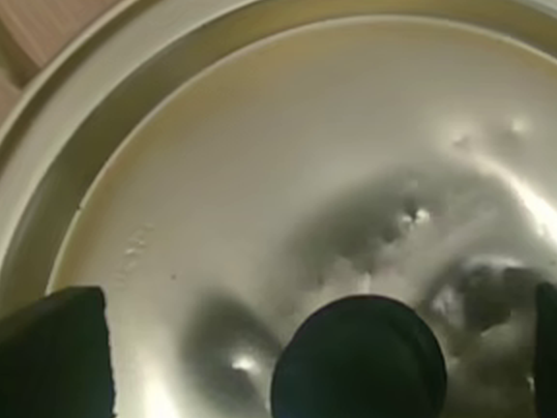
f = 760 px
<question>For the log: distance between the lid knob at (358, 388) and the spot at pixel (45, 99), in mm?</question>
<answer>80 millimeters</answer>
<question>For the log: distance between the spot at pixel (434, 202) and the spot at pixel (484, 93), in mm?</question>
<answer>23 millimeters</answer>
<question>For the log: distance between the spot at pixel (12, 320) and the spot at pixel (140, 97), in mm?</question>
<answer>58 millimeters</answer>
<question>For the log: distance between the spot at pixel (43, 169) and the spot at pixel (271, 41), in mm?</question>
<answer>49 millimeters</answer>
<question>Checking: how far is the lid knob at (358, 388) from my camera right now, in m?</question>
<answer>0.112 meters</answer>
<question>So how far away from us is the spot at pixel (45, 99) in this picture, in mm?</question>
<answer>148 millimeters</answer>
